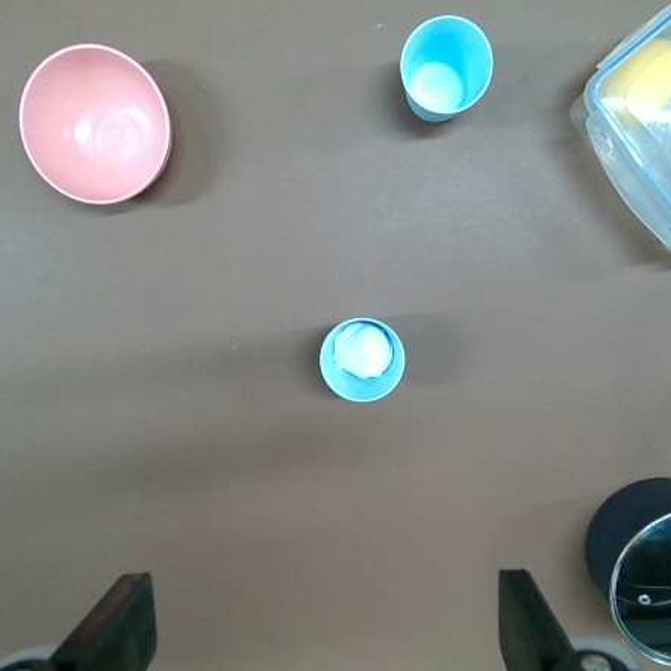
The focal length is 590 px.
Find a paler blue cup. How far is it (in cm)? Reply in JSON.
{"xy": [446, 56], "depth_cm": 54.0}
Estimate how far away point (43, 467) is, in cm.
63.5
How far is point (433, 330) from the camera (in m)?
0.602
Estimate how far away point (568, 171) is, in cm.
56.9
